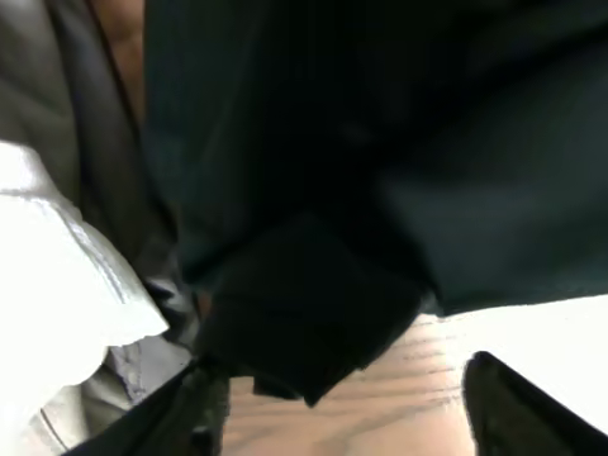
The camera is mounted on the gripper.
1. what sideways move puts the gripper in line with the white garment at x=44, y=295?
About 9.2 cm left.
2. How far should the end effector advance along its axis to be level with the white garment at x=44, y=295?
The white garment at x=44, y=295 is 3.2 cm ahead.
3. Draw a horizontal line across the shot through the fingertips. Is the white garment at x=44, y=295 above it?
Yes.
